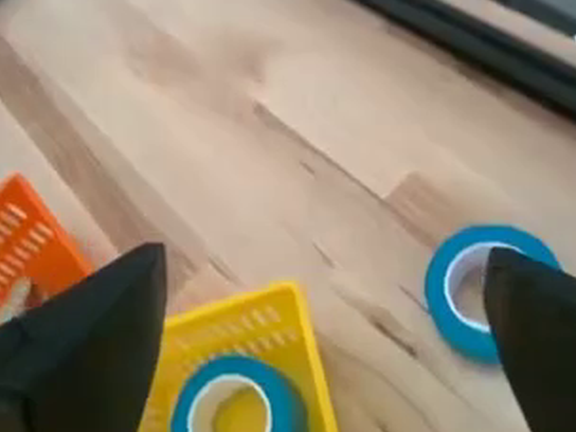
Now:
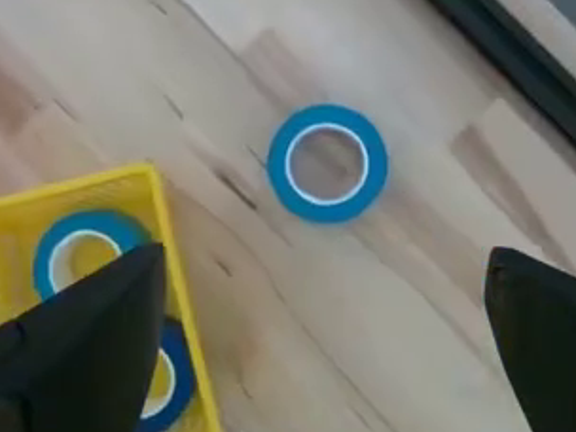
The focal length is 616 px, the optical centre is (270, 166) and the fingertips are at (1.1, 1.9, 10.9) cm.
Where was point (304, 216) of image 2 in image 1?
[472, 355]
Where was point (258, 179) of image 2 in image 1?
[415, 320]
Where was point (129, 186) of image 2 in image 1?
[276, 319]
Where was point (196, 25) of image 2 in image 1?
[342, 179]
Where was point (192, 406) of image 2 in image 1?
out of view
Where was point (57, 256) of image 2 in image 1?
[199, 409]
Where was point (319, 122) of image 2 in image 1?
[474, 240]
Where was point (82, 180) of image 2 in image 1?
[224, 303]
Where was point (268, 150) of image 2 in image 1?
[423, 281]
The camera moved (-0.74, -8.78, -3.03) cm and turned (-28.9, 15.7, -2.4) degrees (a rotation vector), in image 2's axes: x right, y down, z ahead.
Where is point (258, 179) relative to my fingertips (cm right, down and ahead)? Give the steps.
Same point in image 1: (415, 320)
Lens distortion: small
Without the rotation = (415, 320) rotated by (28.9, -15.7, 2.4) degrees = (240, 3)
Shift in y = 3 − 179 = -176 px
Pixels from centre = 3 − 166 = -163 px
Depth = (focal length × move down − pixels from centre × move ahead) / shift = (616 × (-8.78) − (-163) × (-3.03)) / (-176) = (-5408.48 − 493.89) / (-176) = -5902.37 / (-176) = 33.5 cm
Right of the camera = (x − centre x) × depth / focal length = (258 − 270) × 33.5 / 616 = -0.7 cm
Down from the camera = (y − centre y) × depth / focal length = (179 − 166) × 33.5 / 616 = 0.7 cm
Offset = (right, down, depth) − fingertips = (-0.7, 0.7, 33.5) − (1.1, 1.9, 10.9) = (-1.8, -1.2, 22.6) cm
Between the fingers? no
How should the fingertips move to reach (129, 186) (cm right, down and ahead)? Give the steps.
Same point in image 1: (276, 319)
Lens distortion: small
Without the rotation = (276, 319) rotated by (28.9, -15.7, 2.4) degrees = (99, -4)
Shift in y = -4 − 186 = -190 px
Pixels from centre = -4 − 166 = -170 px
Depth = (focal length × move down − pixels from centre × move ahead) / shift = (616 × (-8.78) − (-170) × (-3.03)) / (-190) = (-5408.48 − 515.1) / (-190) = -5923.58 / (-190) = 31.2 cm
Right of the camera = (x − centre x) × depth / focal length = (129 − 270) × 31.2 / 616 = -7.1 cm
Down from the camera = (y − centre y) × depth / focal length = (186 − 166) × 31.2 / 616 = 1.0 cm
Offset = (right, down, depth) − fingertips = (-7.1, 1.0, 31.2) − (1.1, 1.9, 10.9) = (-8.2, -0.9, 20.3) cm
Between the fingers? no
